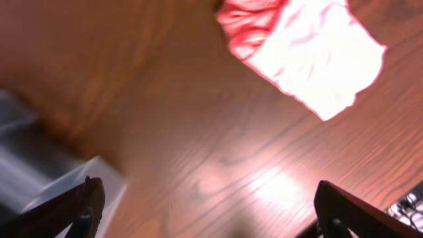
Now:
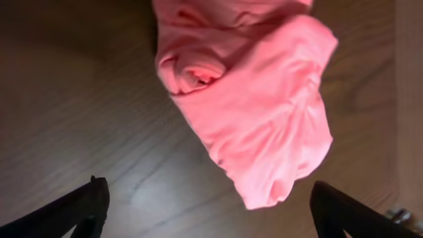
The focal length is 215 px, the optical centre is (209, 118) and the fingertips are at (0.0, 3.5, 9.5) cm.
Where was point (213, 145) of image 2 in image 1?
[279, 81]
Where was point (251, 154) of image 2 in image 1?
[307, 77]
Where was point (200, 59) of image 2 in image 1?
[250, 33]
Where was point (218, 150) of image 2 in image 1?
[284, 83]
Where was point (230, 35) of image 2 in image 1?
[264, 13]
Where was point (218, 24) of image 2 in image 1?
[254, 11]
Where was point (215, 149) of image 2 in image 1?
[282, 83]
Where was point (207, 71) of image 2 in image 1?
[256, 38]
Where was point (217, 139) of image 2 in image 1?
[280, 76]
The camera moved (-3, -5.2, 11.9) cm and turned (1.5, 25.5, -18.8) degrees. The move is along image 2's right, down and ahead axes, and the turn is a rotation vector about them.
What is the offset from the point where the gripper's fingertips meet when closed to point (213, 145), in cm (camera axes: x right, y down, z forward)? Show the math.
In image 1: (279, 81)
Lens distortion: small
Without the rotation = (279, 81) rotated by (-1.5, -25.5, 18.8) degrees = (189, 96)
Shift in y = 96 − 145 = -49 px
Pixels from centre = 96 − 118 = -22 px
Depth = (focal length × move down − pixels from centre × move ahead) / shift = (215 × (-5.2) − (-22) × 11.9) / (-49) = (-1118 − (-261.8)) / (-49) = -856.2 / (-49) = 17.5 cm
Right of the camera = (x − centre x) × depth / focal length = (213 − 209) × 17.5 / 215 = 0.3 cm
Down from the camera = (y − centre y) × depth / focal length = (145 − 118) × 17.5 / 215 = 2.2 cm
Offset = (right, down, depth) − fingertips = (0.3, 2.2, 17.5) − (0.0, 3.5, 9.5) = (0.3, -1.3, 8.0) cm
Would closing now pinch that exact spot? no
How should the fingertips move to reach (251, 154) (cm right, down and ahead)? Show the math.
In image 1: (307, 77)
Lens distortion: small
Without the rotation = (307, 77) rotated by (-1.5, -25.5, 18.8) degrees = (213, 102)
Shift in y = 102 − 154 = -52 px
Pixels from centre = 102 − 118 = -16 px
Depth = (focal length × move down − pixels from centre × move ahead) / shift = (215 × (-5.2) − (-16) × 11.9) / (-52) = (-1118 − (-190.4)) / (-52) = -927.6 / (-52) = 17.8 cm
Right of the camera = (x − centre x) × depth / focal length = (251 − 209) × 17.8 / 215 = 3.5 cm
Down from the camera = (y − centre y) × depth / focal length = (154 − 118) × 17.8 / 215 = 3.0 cm
Offset = (right, down, depth) − fingertips = (3.5, 3.0, 17.8) − (0.0, 3.5, 9.5) = (3.5, -0.5, 8.3) cm
Would closing now pinch that exact spot? no
